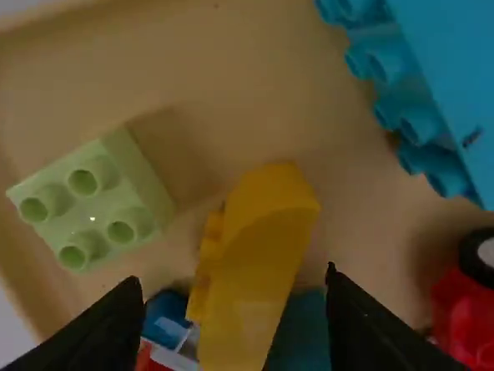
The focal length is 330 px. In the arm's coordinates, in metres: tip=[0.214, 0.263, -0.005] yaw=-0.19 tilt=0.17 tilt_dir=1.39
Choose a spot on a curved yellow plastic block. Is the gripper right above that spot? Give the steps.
Curved yellow plastic block: at (264, 255)
Going straight down, the gripper lands at: (235, 292)
Offset right in the image ≈ 0.008 m
Offset up in the image ≈ 0.018 m
Image right, in the arm's axes = (cos(yaw), sin(yaw)) = (cos(-0.19), sin(-0.19)) = (0.982, -0.189)
Image up, in the arm's axes = (-sin(yaw), cos(yaw)) = (0.189, 0.982)
Move = offset right × image right + offset up × image up = 0.008 × (0.982, -0.189) + 0.018 × (0.189, 0.982) = (0.011, 0.016) m
Target = tip + move = (0.214, 0.263) + (0.011, 0.016) = (0.225, 0.279) m
Distance to move = √(0.011² + 0.016²) = 0.019 m
Lined up (within 0.02 m)? 0.019 < 0.02, so yes
